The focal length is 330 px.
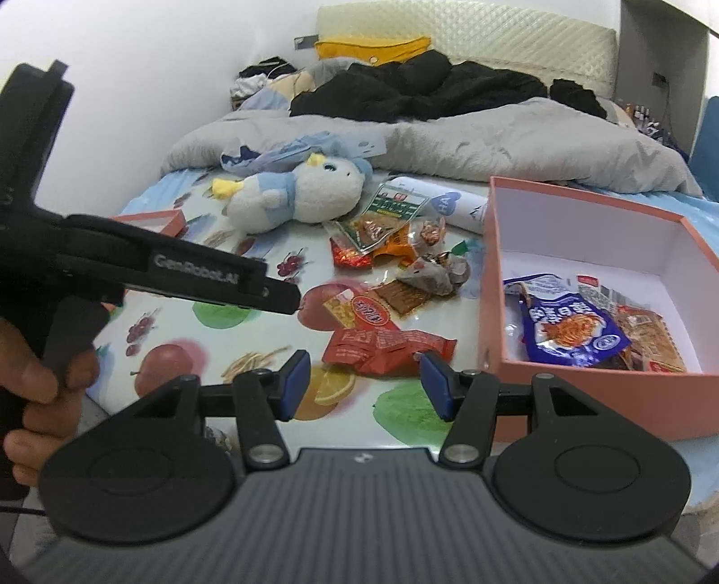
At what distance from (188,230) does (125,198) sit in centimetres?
88.5

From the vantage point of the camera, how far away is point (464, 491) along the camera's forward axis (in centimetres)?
4.5

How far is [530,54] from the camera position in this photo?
1389mm

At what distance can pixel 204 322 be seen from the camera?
392 millimetres

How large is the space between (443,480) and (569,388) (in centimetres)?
5.0

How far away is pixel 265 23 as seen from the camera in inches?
66.01

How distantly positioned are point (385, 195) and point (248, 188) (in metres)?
0.223

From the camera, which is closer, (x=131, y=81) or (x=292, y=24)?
(x=131, y=81)

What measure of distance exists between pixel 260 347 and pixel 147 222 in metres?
0.468

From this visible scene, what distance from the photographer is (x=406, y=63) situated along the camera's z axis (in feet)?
2.783

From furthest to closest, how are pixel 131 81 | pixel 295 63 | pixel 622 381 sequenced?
pixel 295 63
pixel 131 81
pixel 622 381

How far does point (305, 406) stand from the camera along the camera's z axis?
0.300 metres

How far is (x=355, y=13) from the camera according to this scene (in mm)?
1502

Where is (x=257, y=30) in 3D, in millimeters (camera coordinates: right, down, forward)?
(-725, -1674, 1707)

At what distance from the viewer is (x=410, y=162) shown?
2.165ft

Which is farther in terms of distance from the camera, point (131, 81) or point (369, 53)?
point (369, 53)

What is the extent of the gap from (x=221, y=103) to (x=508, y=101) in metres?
1.576

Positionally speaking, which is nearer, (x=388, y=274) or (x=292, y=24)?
(x=388, y=274)

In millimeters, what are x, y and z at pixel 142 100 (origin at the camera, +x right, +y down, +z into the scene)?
(-966, -772, 1051)

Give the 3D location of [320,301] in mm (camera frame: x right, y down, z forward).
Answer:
(-56, 29, 415)

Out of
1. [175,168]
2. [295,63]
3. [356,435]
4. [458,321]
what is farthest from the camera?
[295,63]

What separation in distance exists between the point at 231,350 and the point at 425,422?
22.8cm

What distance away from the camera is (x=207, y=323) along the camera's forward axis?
39.0cm
